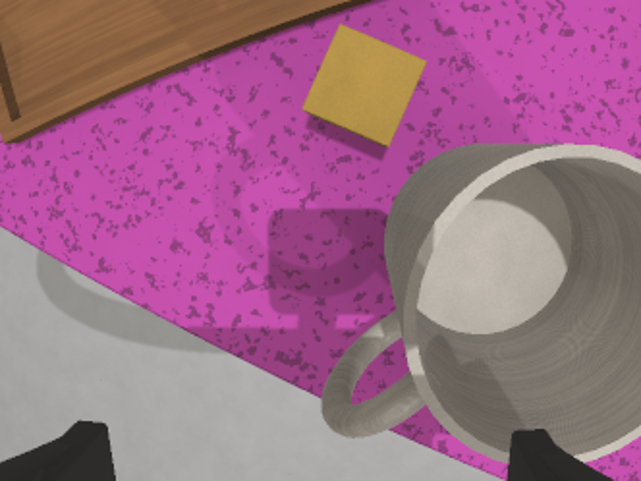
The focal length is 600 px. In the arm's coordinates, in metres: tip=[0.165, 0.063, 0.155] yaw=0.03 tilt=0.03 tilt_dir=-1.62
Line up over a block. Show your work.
Block: pixel (363, 85)
Spot straight below the gripper: (334, 293)
Offset right in the picture ≈ 0.011 m
Offset up in the picture ≈ 0.083 m
Picture right, in the arm's axes = (cos(yaw), sin(yaw)) = (cos(0.03), sin(0.03)) = (1.000, 0.030)
Picture up, in the arm's axes = (-sin(yaw), cos(yaw)) = (-0.030, 1.000)
Move = offset right × picture right + offset up × picture up = 0.011 × (1.000, 0.030) + 0.083 × (-0.030, 1.000) = (0.009, 0.083) m
New position = tip + move = (0.165, 0.063) + (0.009, 0.083) = (0.174, 0.146) m
Distance to move = √(0.009² + 0.083²) = 0.083 m
Lined up before moving (within 0.02 m)? 0.083 ≥ 0.02, so no
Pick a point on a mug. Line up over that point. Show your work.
Mug: pixel (535, 300)
Spot straight below the gripper: (334, 293)
Offset right in the picture ≈ 0.086 m
Offset up in the picture ≈ -0.002 m
Picture right, in the arm's axes = (cos(yaw), sin(yaw)) = (cos(0.03), sin(0.03)) = (1.000, 0.030)
Picture up, in the arm's axes = (-sin(yaw), cos(yaw)) = (-0.030, 1.000)
Move = offset right × picture right + offset up × picture up = 0.086 × (1.000, 0.030) + (-0.002) × (-0.030, 1.000) = (0.086, 0.001) m
New position = tip + move = (0.165, 0.063) + (0.086, 0.001) = (0.251, 0.064) m
Distance to move = √(0.086² + 0.001²) = 0.086 m
Lined up before moving (within 0.02 m)? 0.086 ≥ 0.02, so no
